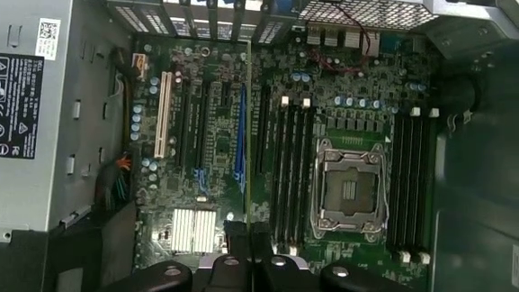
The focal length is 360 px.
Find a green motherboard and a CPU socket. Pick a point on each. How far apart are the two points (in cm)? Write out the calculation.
Green motherboard: at (319, 93), depth ~ 37.3 cm
CPU socket: at (348, 187), depth ~ 36.6 cm
Gap in the image plane ~ 10.2 cm
Depth gap = 37.3 - 36.6 = 0.7 cm
Straight-line distance = sqrt(gap in the image plane**2 + depth gap**2) = sqrt(10.2**2 + 0.7**2) = 10.2 cm
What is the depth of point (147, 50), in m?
0.368
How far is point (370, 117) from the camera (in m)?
0.372
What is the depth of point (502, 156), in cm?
28.6
